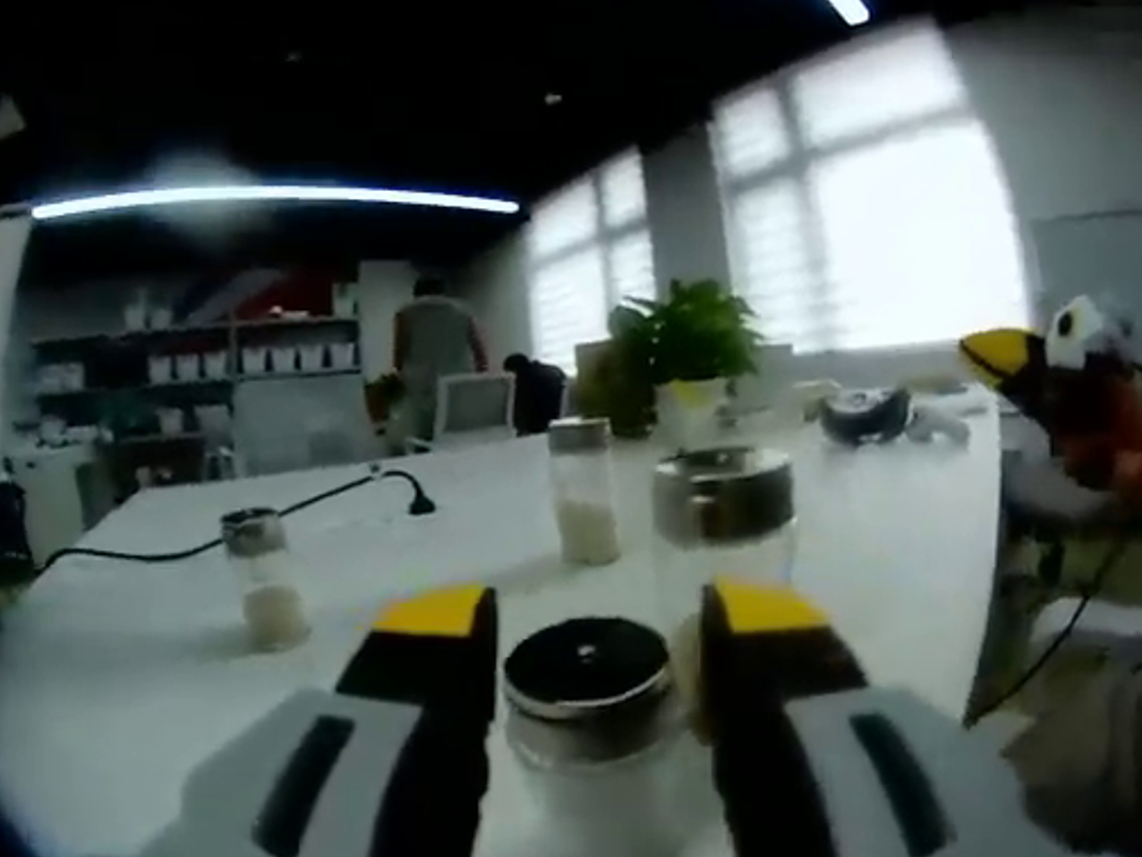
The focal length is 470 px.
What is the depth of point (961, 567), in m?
0.244
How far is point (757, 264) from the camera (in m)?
2.660
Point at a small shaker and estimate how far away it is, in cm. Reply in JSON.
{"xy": [581, 470], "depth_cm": 38.3}
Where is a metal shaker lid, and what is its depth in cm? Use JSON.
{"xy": [728, 493], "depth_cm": 15.0}
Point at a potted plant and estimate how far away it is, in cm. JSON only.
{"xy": [683, 345], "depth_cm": 104.7}
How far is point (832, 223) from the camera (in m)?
2.266
